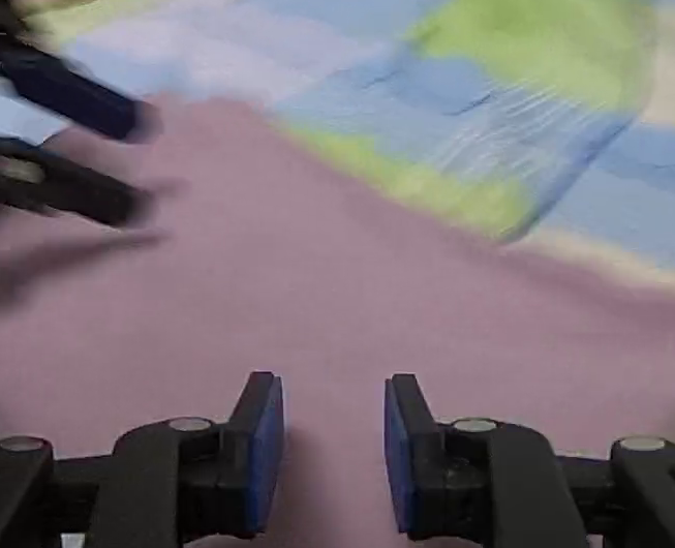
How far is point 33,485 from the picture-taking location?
8.2 centimetres

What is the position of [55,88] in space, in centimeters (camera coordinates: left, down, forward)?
(9.5, -6.1, 24.2)

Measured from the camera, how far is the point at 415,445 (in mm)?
105

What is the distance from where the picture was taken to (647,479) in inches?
3.26

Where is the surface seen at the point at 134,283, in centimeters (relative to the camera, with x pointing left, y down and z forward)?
(5.5, 0.3, 20.6)

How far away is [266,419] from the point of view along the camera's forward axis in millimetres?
117

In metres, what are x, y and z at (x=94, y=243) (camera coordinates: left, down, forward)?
(0.072, -0.008, 0.221)

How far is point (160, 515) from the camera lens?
0.251 ft

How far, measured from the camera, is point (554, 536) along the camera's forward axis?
0.238 feet

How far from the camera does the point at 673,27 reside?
45.9 centimetres

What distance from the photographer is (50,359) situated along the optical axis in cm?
18.2

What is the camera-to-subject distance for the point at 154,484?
8.4 centimetres
